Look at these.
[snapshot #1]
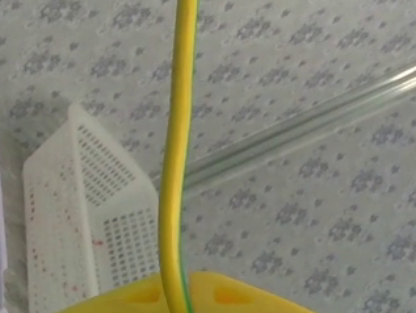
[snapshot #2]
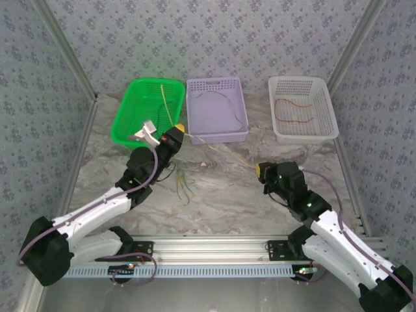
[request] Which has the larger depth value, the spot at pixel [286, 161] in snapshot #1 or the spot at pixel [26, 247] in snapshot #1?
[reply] spot at pixel [286, 161] in snapshot #1
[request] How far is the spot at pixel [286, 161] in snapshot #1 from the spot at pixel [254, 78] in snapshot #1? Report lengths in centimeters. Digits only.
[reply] 18.4
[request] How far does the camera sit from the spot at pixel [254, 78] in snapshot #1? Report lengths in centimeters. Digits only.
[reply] 78.0
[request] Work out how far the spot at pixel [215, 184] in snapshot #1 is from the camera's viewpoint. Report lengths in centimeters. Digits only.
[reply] 92.2
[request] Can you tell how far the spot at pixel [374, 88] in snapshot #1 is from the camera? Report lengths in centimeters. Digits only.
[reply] 87.5
